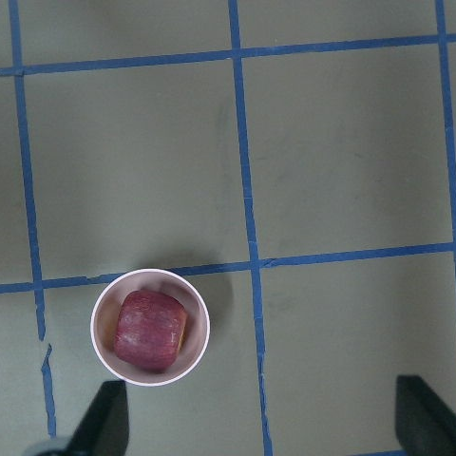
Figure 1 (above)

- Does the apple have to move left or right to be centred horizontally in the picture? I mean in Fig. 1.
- right
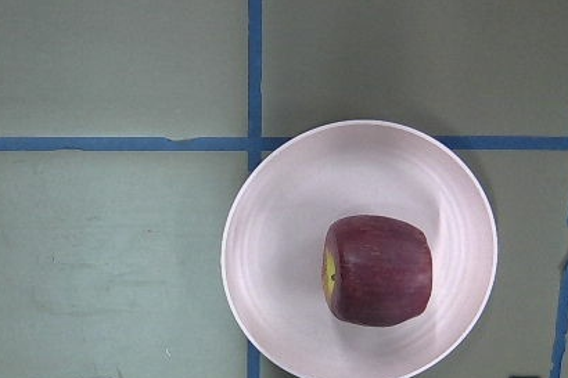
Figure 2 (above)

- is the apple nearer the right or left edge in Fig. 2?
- right
